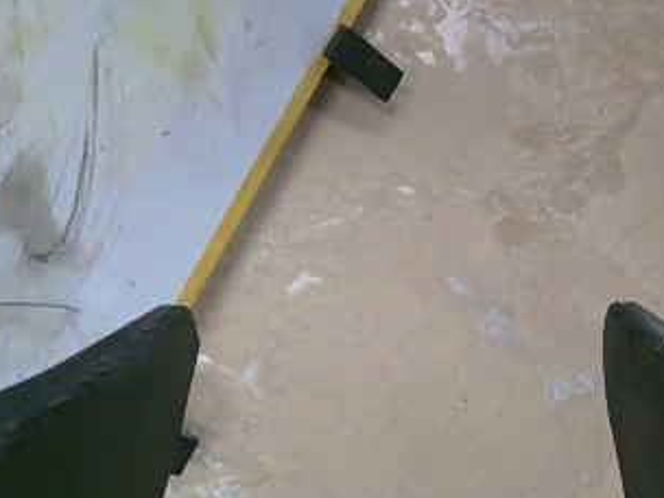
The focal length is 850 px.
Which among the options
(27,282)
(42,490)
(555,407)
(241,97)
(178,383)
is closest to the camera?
(42,490)

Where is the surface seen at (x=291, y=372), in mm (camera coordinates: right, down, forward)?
(-14, 45, 321)

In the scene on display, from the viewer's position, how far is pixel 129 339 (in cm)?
12.7

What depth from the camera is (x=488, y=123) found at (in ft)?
1.064

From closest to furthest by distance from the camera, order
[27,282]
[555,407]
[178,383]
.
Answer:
1. [178,383]
2. [27,282]
3. [555,407]

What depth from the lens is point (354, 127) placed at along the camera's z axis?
325 millimetres

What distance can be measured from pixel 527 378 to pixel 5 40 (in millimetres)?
210

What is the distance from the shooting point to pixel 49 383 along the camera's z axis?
110 millimetres

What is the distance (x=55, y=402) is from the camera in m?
0.102

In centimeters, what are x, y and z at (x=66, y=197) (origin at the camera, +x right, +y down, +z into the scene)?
(-8.0, -1.6, 27.0)

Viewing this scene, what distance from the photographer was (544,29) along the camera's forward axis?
0.326m

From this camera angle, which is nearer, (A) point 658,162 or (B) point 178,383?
(B) point 178,383

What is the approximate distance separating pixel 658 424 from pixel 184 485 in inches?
9.39

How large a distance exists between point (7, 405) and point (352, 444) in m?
0.228

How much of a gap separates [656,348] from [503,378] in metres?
0.208

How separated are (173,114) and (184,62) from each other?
17 mm

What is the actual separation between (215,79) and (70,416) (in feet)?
0.644

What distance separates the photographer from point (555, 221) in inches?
12.67

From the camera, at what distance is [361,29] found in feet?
1.075

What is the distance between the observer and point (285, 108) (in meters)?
0.298

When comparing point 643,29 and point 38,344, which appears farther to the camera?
point 643,29

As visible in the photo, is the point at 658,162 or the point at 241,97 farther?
the point at 658,162

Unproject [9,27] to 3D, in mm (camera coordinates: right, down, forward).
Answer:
(-91, -64, 251)
